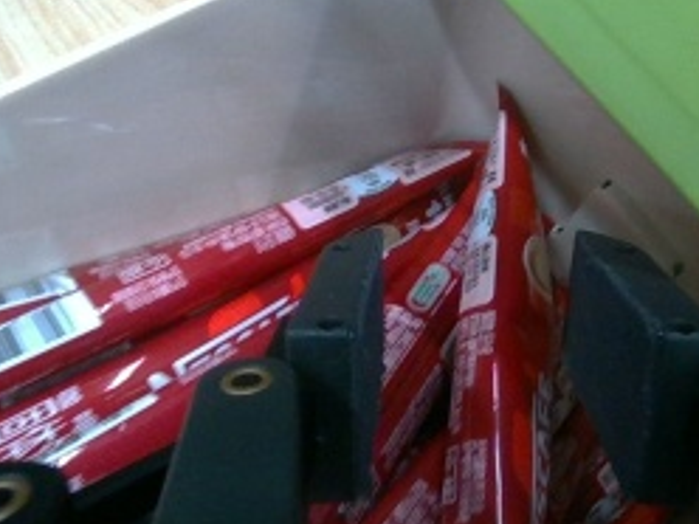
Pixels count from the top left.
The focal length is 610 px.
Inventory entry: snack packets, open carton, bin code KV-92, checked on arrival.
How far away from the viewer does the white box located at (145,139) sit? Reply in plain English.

0.123m, roughly.

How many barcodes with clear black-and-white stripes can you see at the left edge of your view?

There is one striped barcode at the left edge.

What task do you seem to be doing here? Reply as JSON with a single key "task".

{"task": "picking up a packet from a box"}

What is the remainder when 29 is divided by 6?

The remainder is 5, since 6 times 4 is 24.

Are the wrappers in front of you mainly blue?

No, they're mainly red.

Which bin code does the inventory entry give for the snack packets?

Bin code KV-92.

